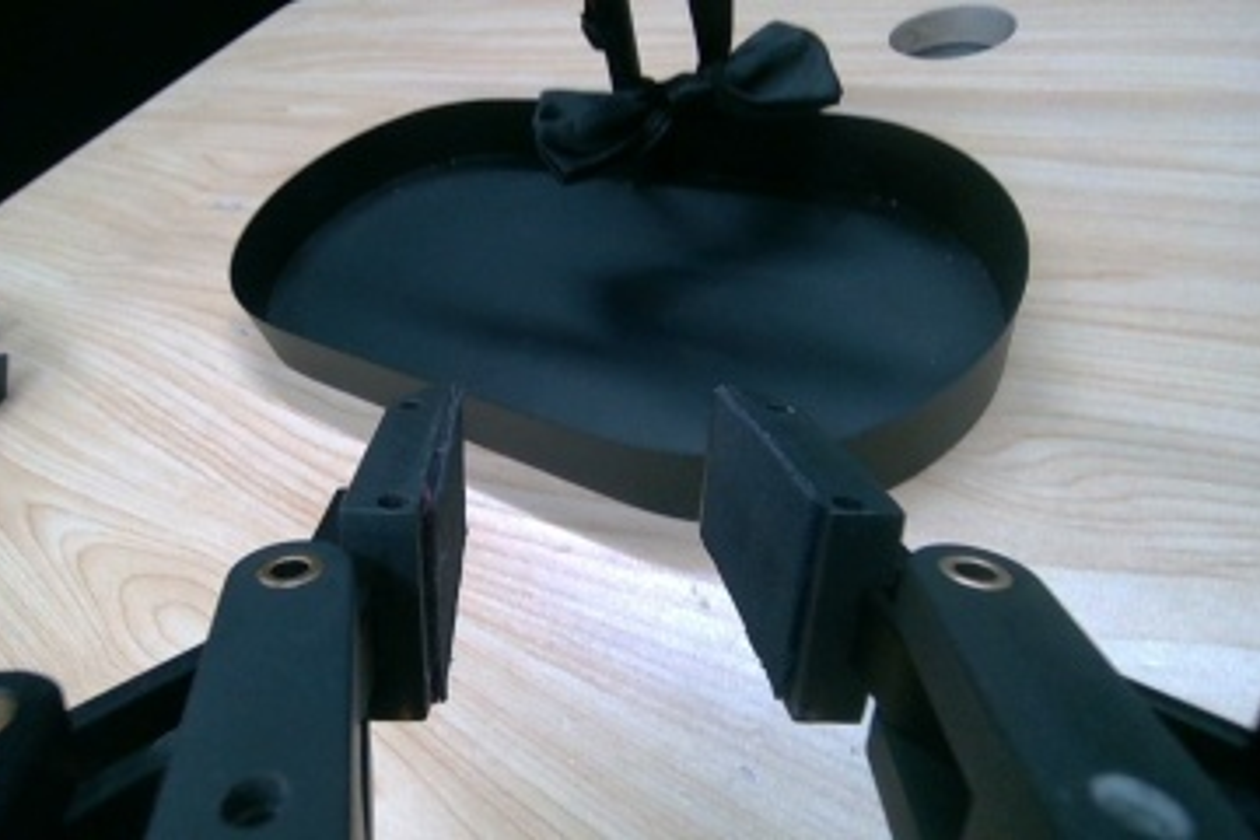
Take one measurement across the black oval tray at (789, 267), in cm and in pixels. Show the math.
Physical size ≈ 28.0 cm
Opposite edges: (235, 293), (1011, 327)
Size in pixels = √((1011 - 235)² + (327 - 293)²) = 777 px
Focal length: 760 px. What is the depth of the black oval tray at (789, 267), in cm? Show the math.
Distance from the camera = focal length · physical size / size in pixels = 760 · 28.0 / 777 = 27.4 cm
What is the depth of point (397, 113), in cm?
44.3
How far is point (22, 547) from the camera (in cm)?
28.0
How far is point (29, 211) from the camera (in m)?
0.508
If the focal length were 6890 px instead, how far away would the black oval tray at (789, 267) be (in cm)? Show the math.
Distance from the camera = focal length · physical size / size in pixels = 6890 · 28.0 / 777 = 248.3 cm
